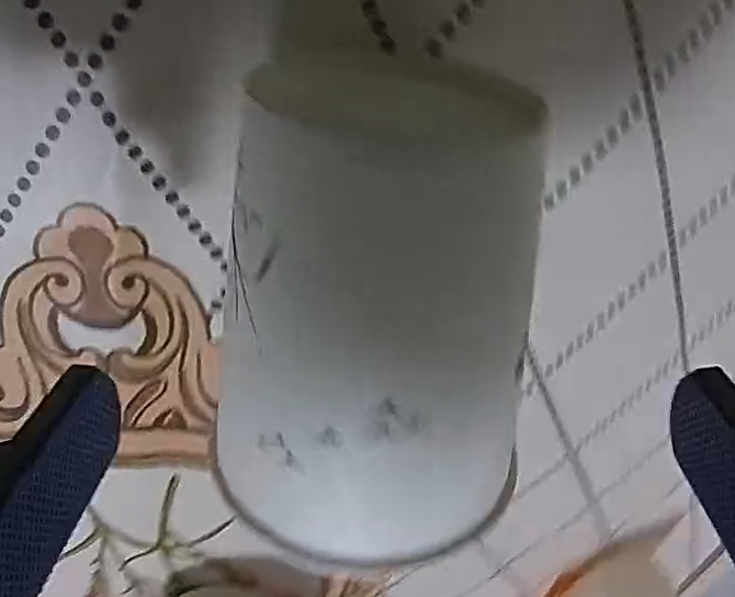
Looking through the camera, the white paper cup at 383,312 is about 104 millimetres away.
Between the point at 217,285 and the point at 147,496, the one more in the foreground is the point at 217,285.
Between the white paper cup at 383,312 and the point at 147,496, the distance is 163 millimetres.
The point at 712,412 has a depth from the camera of 96 millimetres.
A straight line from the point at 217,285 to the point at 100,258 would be 31 millimetres long.
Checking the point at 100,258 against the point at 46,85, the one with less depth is the point at 46,85.
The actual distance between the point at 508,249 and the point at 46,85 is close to 97 millimetres.
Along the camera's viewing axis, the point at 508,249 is 109 millimetres out.
